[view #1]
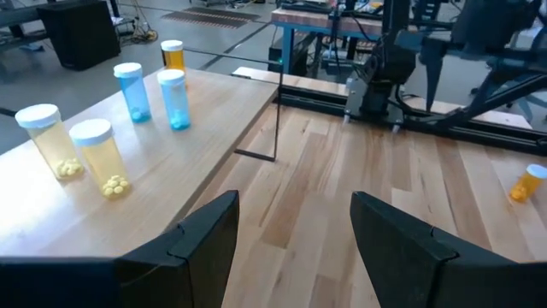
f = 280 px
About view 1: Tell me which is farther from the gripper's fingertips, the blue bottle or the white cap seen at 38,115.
the blue bottle
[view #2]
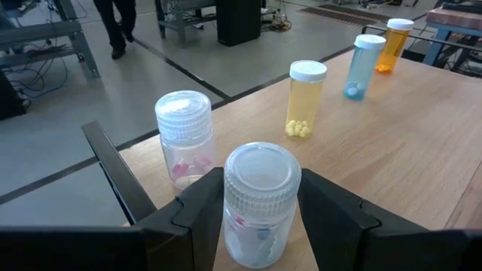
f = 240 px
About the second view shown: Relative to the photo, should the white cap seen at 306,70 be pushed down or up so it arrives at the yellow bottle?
up
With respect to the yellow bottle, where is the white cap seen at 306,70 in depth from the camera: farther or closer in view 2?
closer
